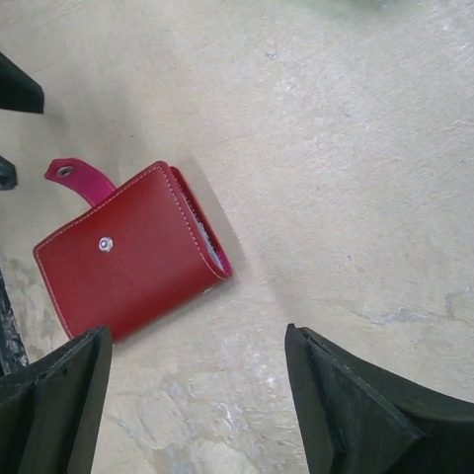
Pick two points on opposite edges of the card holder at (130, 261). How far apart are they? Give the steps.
Actual span ~ 10.4 cm
Edge pixels: (72, 158), (158, 316)
Span in pixels = sqrt((158 - 72)**2 + (316 - 158)**2) = 180 px
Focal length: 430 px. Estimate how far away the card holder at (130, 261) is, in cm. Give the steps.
Depth = focal length * actual span / span in pixels = 430 * 10.4 / 180 = 24.8 cm
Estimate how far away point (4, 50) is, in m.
0.33
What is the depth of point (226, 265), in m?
0.23
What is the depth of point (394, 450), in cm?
6.7
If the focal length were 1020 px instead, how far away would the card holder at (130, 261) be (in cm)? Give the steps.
Depth = focal length * actual span / span in pixels = 1020 * 10.4 / 180 = 58.9 cm
